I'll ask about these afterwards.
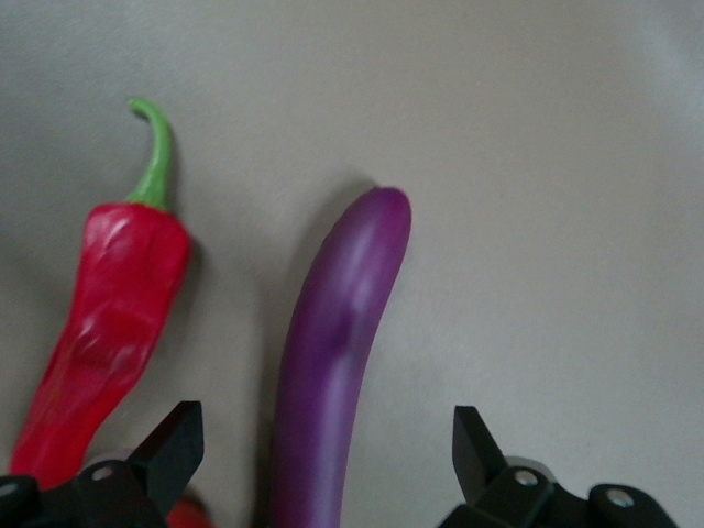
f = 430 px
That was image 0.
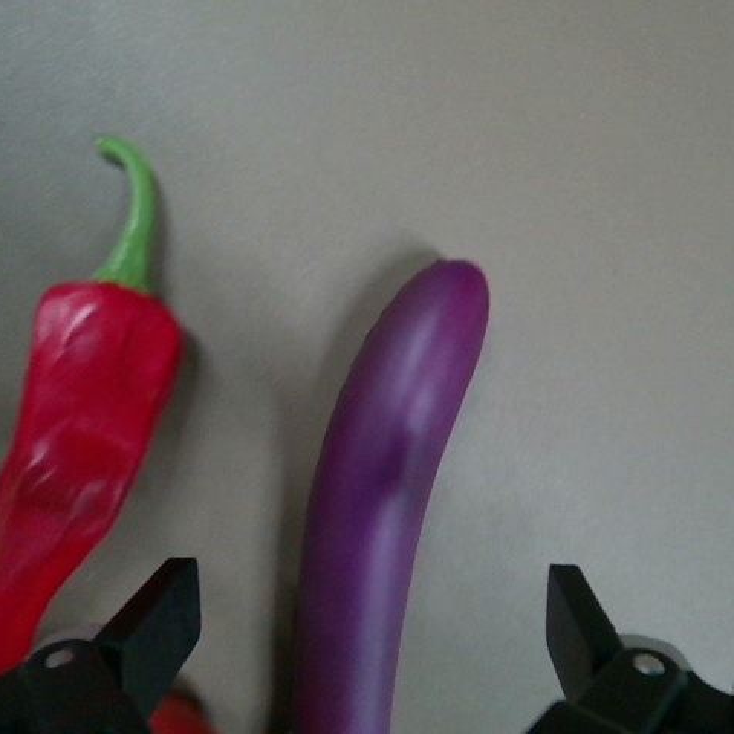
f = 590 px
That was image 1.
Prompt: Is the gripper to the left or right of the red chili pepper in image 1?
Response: Right

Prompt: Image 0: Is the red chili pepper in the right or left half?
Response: Left

